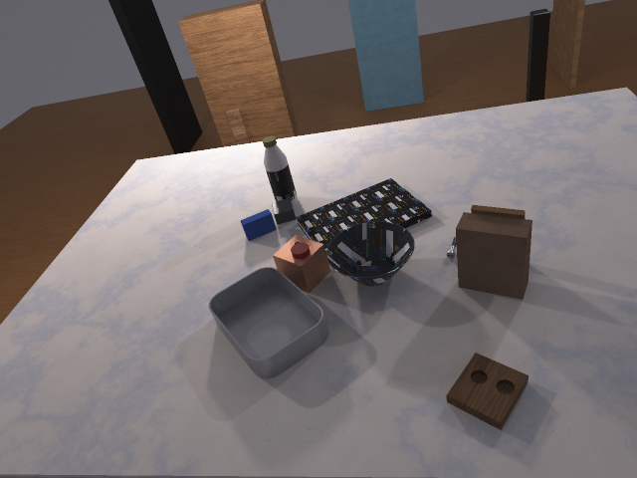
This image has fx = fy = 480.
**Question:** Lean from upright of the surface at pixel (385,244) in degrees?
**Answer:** About 37°

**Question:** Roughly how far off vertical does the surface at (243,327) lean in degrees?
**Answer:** About 90°

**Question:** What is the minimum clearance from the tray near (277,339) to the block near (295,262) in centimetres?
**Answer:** About 0.8 centimeters

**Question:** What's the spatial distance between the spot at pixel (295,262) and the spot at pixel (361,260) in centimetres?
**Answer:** About 13.9 centimeters

